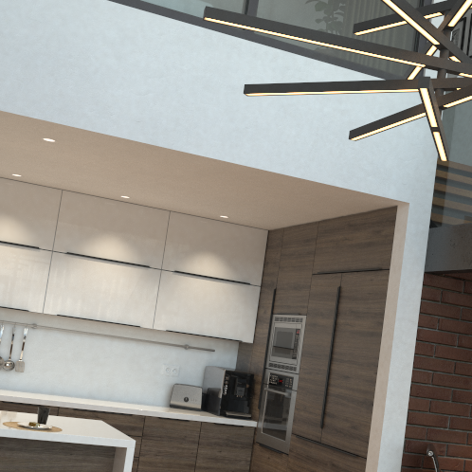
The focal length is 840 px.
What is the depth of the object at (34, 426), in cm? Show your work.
Endpoints: (17, 424), (51, 428)
Physical span ≈ 17.9 cm
Span in the image = √((51 - 17)² + (428 - 424)²) = 34 px
Depth = focal length × physical span / span in the image = 840 × 17.9 / 34 = 442.2 cm
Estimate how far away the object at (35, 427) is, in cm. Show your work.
Endpoints: (2, 422), (61, 430)
Physical span ≈ 30.5 cm
Span in the image = √((61 - 2)² + (430 - 422)²) = 60 px
Depth = focal length × physical span / span in the image = 840 × 30.5 / 60 = 427.0 cm
